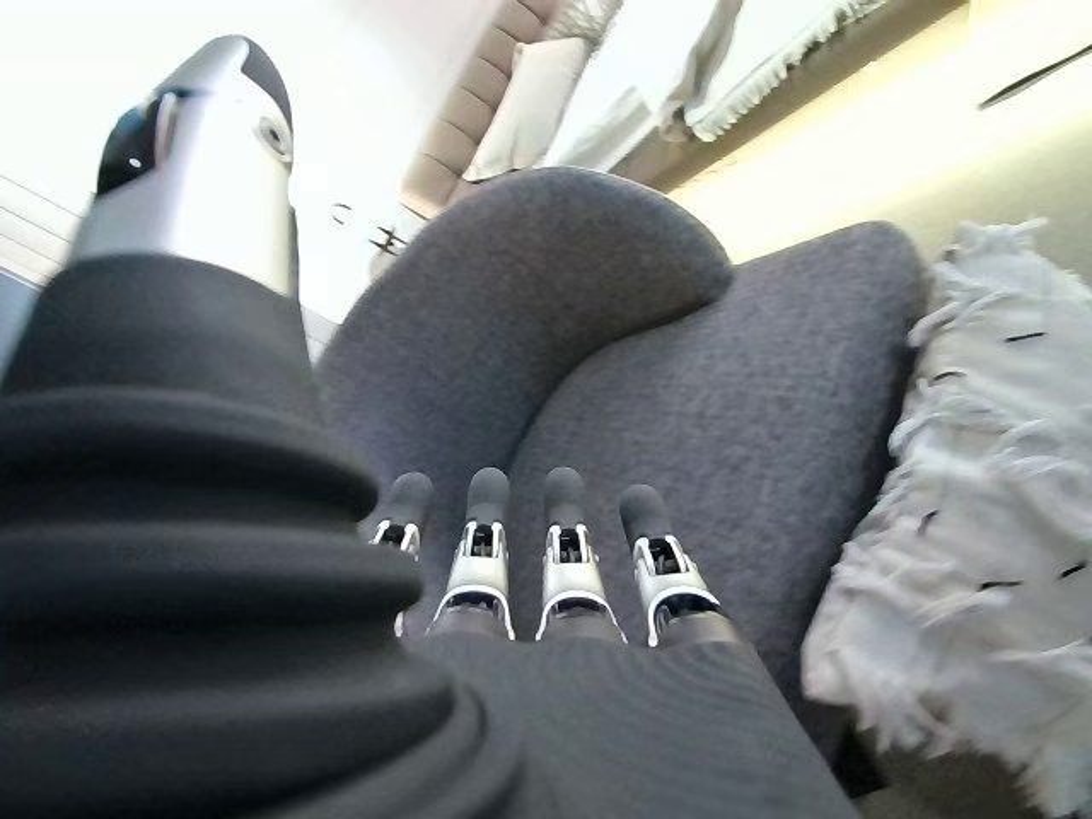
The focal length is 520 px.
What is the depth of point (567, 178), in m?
0.72
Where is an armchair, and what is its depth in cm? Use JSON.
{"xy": [683, 393], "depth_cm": 62.3}
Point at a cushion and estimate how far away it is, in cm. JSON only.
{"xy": [975, 546], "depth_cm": 37.2}
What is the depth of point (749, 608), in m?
0.44
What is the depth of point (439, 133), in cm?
233.7
